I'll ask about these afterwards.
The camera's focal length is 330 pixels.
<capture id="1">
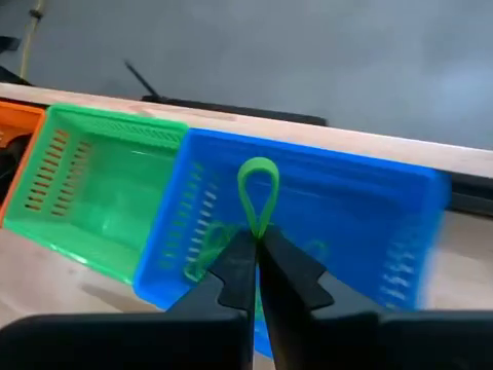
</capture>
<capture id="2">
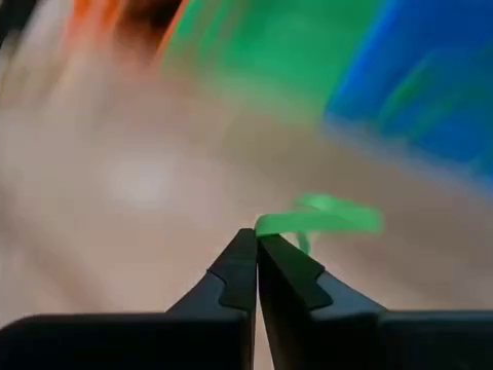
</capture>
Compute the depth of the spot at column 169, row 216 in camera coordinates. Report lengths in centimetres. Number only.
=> 29.1
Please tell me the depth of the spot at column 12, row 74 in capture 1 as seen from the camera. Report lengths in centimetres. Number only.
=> 47.3
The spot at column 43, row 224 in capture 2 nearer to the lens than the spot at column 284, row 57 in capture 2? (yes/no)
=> no
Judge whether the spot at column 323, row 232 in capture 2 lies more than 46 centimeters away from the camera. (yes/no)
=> no
